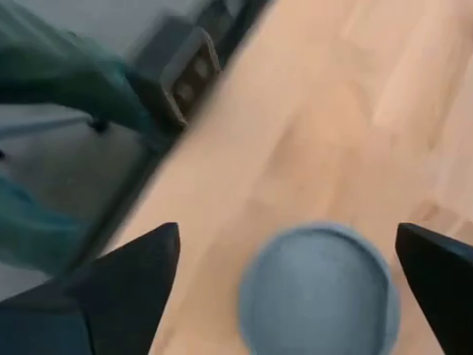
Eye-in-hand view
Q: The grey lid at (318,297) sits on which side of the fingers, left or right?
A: To reach the grey lid at (318,297), the hand has to go right.
